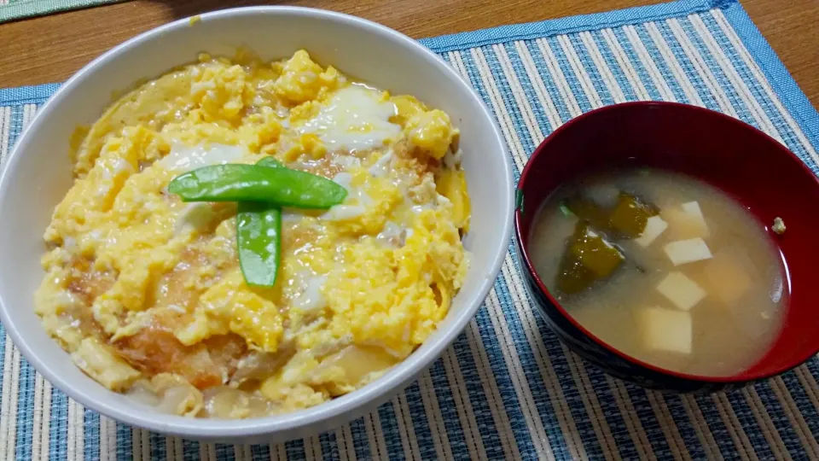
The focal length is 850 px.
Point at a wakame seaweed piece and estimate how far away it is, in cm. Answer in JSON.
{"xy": [586, 259], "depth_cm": 31.8}
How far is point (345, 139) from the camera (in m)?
0.309
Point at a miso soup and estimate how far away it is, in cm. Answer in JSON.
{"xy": [662, 269], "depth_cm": 32.1}
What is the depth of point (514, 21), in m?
0.424
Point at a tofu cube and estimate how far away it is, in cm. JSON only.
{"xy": [727, 277], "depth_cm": 32.0}
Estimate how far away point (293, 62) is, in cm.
32.2
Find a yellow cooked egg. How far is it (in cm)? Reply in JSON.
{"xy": [185, 255], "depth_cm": 28.2}
